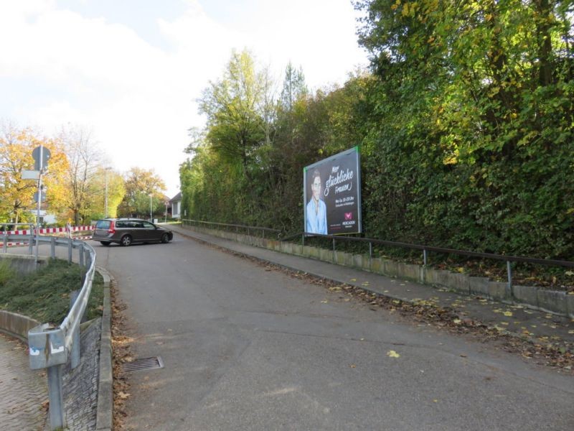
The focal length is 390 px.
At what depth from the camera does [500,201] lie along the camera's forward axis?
712 centimetres

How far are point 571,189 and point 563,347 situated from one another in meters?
2.48

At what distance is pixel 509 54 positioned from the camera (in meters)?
6.85

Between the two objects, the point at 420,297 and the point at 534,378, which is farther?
the point at 420,297

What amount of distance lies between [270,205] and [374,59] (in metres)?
7.48

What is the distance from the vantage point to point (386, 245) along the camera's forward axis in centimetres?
1033

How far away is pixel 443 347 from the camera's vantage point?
5.00 m

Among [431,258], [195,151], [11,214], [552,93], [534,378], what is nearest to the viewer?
[534,378]

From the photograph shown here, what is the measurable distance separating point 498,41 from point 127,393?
7.67 metres

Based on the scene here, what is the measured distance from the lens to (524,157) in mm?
6637

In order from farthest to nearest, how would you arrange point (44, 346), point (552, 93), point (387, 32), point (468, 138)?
point (387, 32) > point (468, 138) > point (552, 93) > point (44, 346)

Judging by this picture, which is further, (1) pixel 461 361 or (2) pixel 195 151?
(2) pixel 195 151

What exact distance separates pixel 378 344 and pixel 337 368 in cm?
103

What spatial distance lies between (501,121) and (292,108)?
14648 millimetres

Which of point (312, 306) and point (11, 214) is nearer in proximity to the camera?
point (312, 306)

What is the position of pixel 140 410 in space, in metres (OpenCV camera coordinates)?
(-1.35, 1.80, 3.61)

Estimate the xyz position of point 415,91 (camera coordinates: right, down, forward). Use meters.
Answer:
(3.22, -3.11, 9.81)

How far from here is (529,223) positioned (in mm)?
6719

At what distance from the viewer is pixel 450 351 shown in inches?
191

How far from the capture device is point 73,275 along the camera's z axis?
34.8 ft

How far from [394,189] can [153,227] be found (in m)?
16.5

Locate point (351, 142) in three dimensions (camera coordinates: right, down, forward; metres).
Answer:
(2.33, -2.64, 14.16)

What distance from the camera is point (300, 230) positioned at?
14930mm
